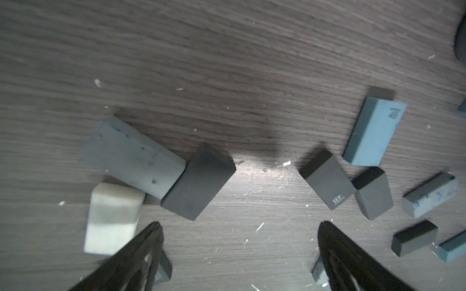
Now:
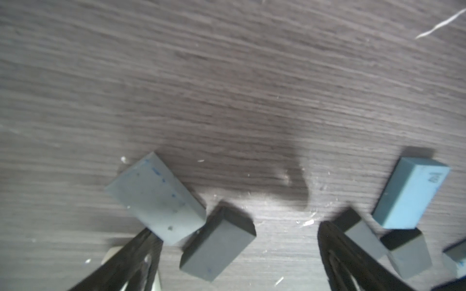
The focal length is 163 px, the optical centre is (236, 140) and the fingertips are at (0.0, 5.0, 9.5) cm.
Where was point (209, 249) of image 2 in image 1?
[189, 183]
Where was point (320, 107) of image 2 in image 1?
[294, 38]
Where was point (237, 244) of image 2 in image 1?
[218, 177]
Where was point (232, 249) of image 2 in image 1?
[213, 183]
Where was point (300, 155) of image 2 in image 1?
[277, 89]
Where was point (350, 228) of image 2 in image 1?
[323, 163]
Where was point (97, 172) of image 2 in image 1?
[69, 96]
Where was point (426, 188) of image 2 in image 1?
[387, 124]
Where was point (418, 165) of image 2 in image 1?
[380, 100]
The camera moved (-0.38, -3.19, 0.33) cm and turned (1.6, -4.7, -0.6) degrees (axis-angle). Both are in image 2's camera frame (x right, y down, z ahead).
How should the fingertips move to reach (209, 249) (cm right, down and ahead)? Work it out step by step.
Same point in image 1: (189, 183)
Lens distortion: small
With the camera's turn undone = (189, 183) rotated by (-1.6, 4.7, 0.6) degrees = (202, 187)
Shift in y = 187 - 249 = -62 px
Pixels from centre = 187 - 140 = 47 px
Depth = (focal length * move down - pixels from centre * move ahead) / shift = (163 * (-3.19) - 47 * 0.33) / (-62) = (-519.97 - 15.51) / (-62) = -535.48 / (-62) = 8.6 cm
Right of the camera ≈ -1.5 cm
Down from the camera ≈ 5.5 cm
Offset = (right, down, depth) - fingertips = (-1.5, 5.5, 8.6) - (0.0, 5.0, 9.5) = (-1.5, 0.5, -0.9) cm
Would closing now pinch that exact spot? yes
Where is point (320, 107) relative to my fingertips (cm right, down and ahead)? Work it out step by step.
Same point in image 1: (294, 38)
Lens distortion: small
With the camera's turn undone = (294, 38) rotated by (-1.6, 4.7, 0.6) degrees = (309, 42)
Shift in y = 42 - 107 = -65 px
Pixels from centre = 42 - 140 = -98 px
Depth = (focal length * move down - pixels from centre * move ahead) / shift = (163 * (-3.19) - (-98) * 0.33) / (-65) = (-519.97 - (-32.34)) / (-65) = -487.63 / (-65) = 7.5 cm
Right of the camera = (x - centre x) * depth / focal length = (320 - 236) * 7.5 / 163 = 3.9 cm
Down from the camera = (y - centre y) * depth / focal length = (107 - 140) * 7.5 / 163 = -1.5 cm
Offset = (right, down, depth) - fingertips = (3.9, -1.5, 7.5) - (0.0, 5.0, 9.5) = (3.9, -6.5, -2.0) cm
Would closing now pinch that exact spot? no
